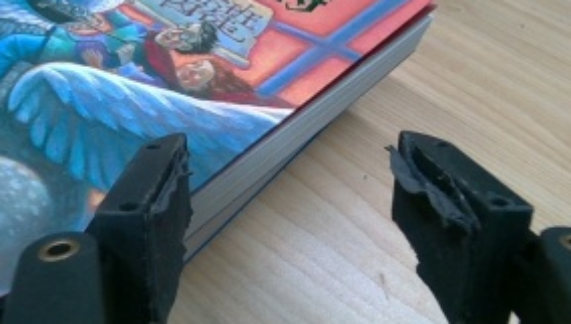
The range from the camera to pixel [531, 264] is 7 cm.
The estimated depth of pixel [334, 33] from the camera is 16 cm.
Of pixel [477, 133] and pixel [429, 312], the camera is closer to pixel [429, 312].
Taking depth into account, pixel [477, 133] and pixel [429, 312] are 10 cm apart.
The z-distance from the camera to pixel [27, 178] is 11 cm.
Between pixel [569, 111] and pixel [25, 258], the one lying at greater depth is pixel [569, 111].
